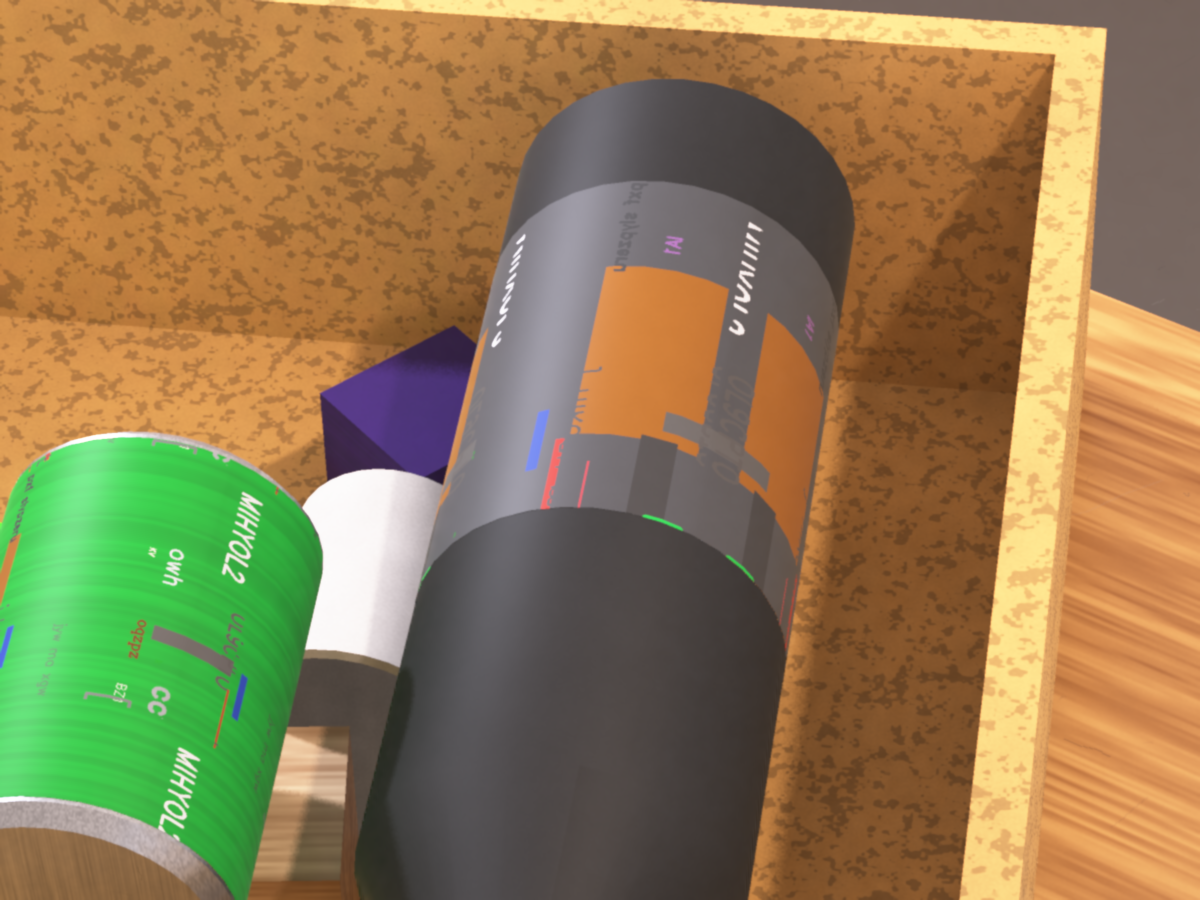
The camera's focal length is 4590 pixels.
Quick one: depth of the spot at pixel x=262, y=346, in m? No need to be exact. 1.3 m
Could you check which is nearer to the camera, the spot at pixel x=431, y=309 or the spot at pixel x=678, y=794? The spot at pixel x=678, y=794
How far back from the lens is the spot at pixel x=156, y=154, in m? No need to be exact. 1.2 m
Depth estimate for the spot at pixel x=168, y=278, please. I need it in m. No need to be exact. 1.3 m
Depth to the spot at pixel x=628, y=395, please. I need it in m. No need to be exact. 1.1 m
